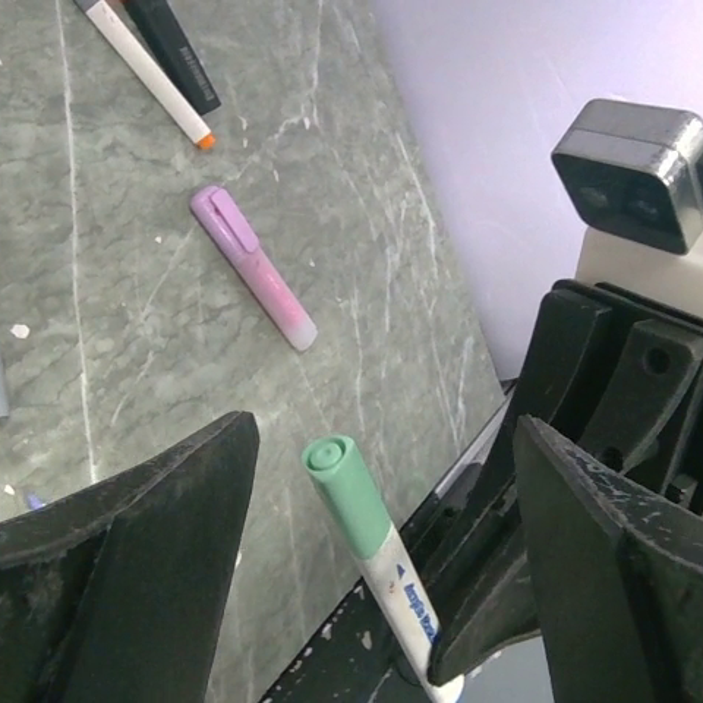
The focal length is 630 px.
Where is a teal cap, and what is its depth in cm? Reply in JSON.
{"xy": [336, 467], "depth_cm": 13.1}
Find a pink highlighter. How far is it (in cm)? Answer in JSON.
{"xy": [216, 208], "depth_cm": 37.3}
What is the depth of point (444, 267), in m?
0.664
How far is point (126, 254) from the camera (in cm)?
33.1
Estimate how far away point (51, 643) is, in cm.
6.6
